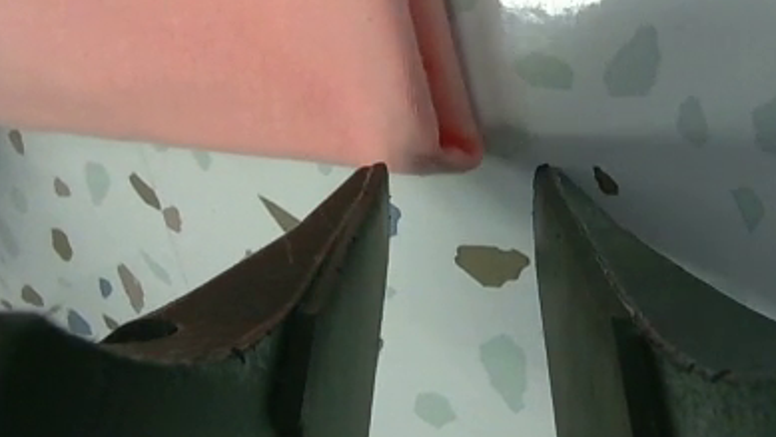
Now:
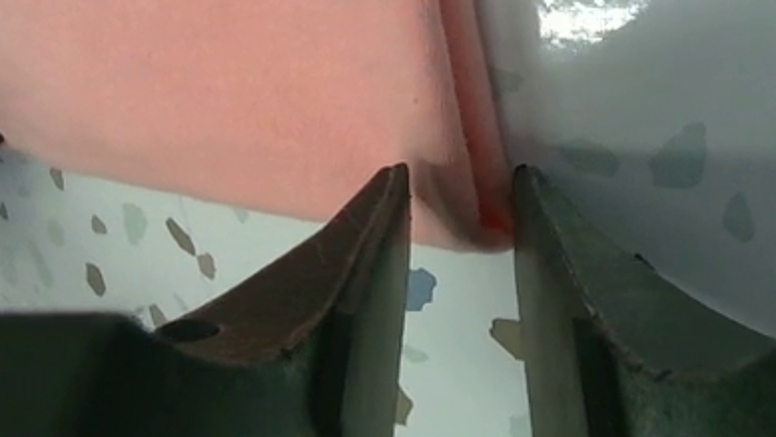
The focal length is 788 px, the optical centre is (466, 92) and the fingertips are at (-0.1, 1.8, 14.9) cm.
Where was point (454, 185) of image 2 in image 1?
[413, 106]
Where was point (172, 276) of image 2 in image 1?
[138, 233]
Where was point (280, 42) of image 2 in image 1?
out of view
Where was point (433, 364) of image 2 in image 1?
[402, 298]
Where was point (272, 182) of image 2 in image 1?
[232, 120]
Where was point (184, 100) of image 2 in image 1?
[139, 45]
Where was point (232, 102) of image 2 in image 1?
[188, 43]
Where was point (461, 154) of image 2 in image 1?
[418, 73]
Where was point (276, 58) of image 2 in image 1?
out of view
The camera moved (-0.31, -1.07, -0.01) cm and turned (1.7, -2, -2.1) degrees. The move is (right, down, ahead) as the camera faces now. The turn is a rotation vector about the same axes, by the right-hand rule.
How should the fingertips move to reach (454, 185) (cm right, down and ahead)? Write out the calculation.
In image 1: (413, 106)
Lens distortion: small
Without the rotation = (413, 106) rotated by (-1.7, 2, 2.1) degrees = (440, 128)
Shift in y = 128 - 185 = -57 px
Pixels from centre = 128 - 92 = 36 px
Depth = (focal length * move down - pixels from centre * move ahead) / shift = (788 * (-1.07) - 36 * (-0.01)) / (-57) = (-843.16 - (-0.36)) / (-57) = -842.8 / (-57) = 14.8 cm
Right of the camera = (x - centre x) * depth / focal length = (454 - 466) * 14.8 / 788 = -0.2 cm
Down from the camera = (y - centre y) * depth / focal length = (185 - 92) * 14.8 / 788 = 1.7 cm
Offset = (right, down, depth) - fingertips = (-0.2, 1.7, 14.8) - (-0.1, 1.8, 14.9) = (-0.1, -0.1, -0.1) cm
Between the fingers? yes
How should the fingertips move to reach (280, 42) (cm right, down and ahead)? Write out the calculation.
In image 1: out of view, so can't triangulate
Depth: about 16.6 cm
Right of the camera = (x - centre x) * depth / focal length = (280 - 466) * 16.6 / 788 = -3.9 cm
Down from the camera = (y - centre y) * depth / focal length = (42 - 92) * 16.6 / 788 = -1.1 cm
Offset = (right, down, depth) - fingertips = (-3.9, -1.1, 16.6) - (-0.1, 1.8, 14.9) = (-3.8, -2.9, 1.7) cm
Between the fingers? no
